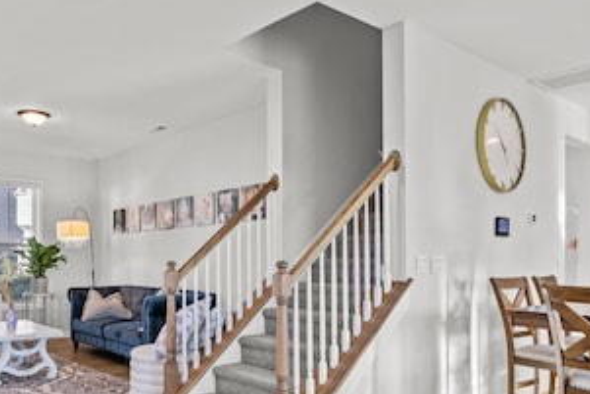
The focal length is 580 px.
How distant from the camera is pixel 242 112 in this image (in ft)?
21.5

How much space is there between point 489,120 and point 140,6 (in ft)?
8.84

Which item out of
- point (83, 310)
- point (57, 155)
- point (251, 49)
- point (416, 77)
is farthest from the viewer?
point (57, 155)

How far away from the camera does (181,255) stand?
728 centimetres

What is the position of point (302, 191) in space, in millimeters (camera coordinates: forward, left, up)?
(4998, -45, 28)

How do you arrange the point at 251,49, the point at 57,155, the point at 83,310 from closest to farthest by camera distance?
the point at 251,49 → the point at 83,310 → the point at 57,155

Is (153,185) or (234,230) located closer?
(234,230)

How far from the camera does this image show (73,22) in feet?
12.9

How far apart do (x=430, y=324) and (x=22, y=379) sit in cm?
383

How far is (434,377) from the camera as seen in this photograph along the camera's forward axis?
3950 millimetres

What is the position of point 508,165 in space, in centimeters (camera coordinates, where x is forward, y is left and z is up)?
(488, -167, 22)

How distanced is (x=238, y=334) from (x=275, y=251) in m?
0.87

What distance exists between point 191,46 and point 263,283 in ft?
6.13

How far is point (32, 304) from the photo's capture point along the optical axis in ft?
26.1

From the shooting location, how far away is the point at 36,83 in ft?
17.1

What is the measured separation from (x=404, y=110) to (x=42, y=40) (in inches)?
103

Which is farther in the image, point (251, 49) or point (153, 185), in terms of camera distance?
point (153, 185)

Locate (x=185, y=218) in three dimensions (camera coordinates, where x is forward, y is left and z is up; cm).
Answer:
(723, 141, -29)

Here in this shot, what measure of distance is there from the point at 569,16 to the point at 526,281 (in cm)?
180

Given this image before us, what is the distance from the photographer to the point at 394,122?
13.0ft

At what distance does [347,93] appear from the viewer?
17.9 ft

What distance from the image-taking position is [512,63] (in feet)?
15.7

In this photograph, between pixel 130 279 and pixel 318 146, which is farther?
pixel 130 279
